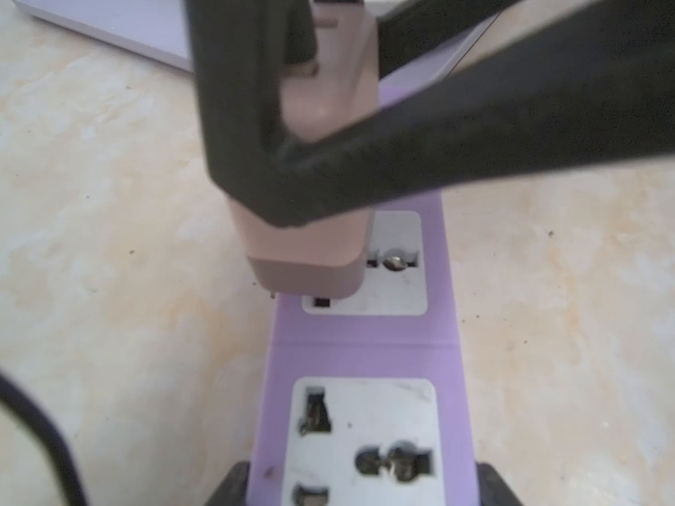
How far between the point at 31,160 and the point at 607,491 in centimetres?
26.4

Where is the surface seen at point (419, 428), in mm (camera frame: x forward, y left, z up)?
(78, -17, -33)

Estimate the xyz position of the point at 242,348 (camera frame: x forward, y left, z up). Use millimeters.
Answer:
(129, 32, -30)

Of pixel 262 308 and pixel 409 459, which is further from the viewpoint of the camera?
pixel 262 308

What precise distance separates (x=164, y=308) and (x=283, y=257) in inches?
3.45

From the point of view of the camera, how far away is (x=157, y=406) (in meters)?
0.12

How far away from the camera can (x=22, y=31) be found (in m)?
0.28

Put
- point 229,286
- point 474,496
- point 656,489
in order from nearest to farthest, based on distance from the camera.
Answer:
point 474,496 < point 656,489 < point 229,286

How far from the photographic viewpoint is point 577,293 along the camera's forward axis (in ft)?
0.45

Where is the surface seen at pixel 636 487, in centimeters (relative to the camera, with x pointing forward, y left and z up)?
(10.3, -8.1, -6.0)

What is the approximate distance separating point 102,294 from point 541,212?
0.18 m

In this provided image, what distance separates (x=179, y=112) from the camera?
212mm

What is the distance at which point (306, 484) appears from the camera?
7.3cm

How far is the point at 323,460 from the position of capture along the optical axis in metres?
0.07

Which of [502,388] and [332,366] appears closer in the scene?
[332,366]

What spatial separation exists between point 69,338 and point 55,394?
1.9 cm

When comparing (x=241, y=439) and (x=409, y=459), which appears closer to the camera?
(x=409, y=459)

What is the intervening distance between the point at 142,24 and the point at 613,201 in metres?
0.31

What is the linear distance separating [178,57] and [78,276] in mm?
147

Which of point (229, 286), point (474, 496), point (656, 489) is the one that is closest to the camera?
point (474, 496)

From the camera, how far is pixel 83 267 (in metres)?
0.15

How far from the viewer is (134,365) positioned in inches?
5.02

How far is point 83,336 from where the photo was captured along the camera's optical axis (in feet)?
0.44
